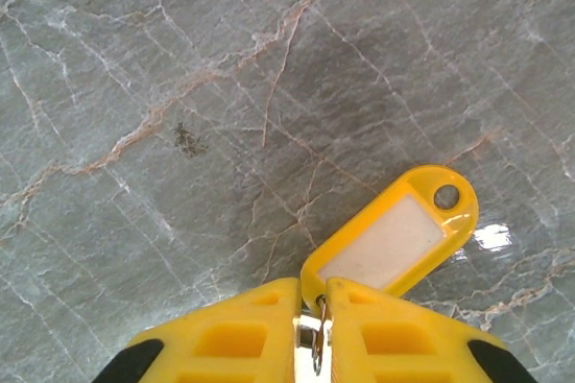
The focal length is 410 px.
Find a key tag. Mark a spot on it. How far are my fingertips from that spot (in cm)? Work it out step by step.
Where the fingertips would meet: pixel (314, 296), depth: about 9.3 cm
Key tag: pixel (424, 218), depth: about 9.4 cm
Ahead = object depth - fingertip depth = 9.4 - 9.3 = 0.1 cm
Right of the fingertips: about 2.5 cm
Down from the fingertips: about -1.8 cm
Total distance = sqrt(ahead^2 + right^2 + down^2) = sqrt(0.1^2 + 2.5^2 + (-1.8)^2) = 3.1 cm
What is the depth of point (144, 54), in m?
0.10
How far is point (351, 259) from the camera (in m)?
0.10
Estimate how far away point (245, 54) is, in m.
0.09
